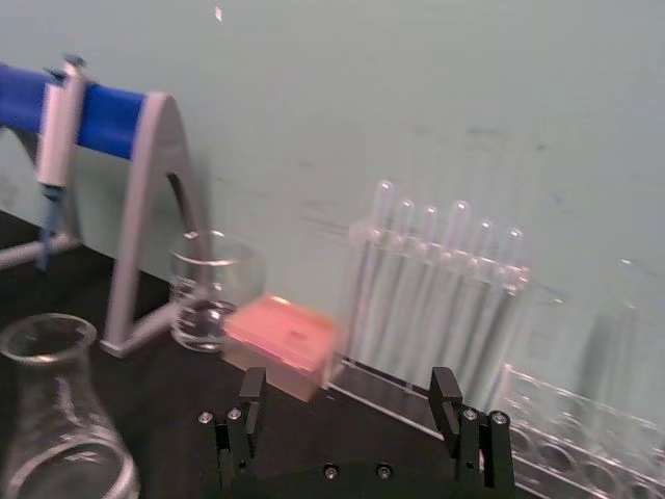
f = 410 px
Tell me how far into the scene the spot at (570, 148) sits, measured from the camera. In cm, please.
33.7 cm
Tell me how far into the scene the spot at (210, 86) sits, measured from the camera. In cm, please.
48.0 cm
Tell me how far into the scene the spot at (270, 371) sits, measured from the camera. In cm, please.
43.4 cm
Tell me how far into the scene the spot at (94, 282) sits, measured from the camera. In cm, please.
57.3 cm
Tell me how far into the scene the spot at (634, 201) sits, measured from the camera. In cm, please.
32.9 cm
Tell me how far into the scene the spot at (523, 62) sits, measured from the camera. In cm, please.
33.5 cm
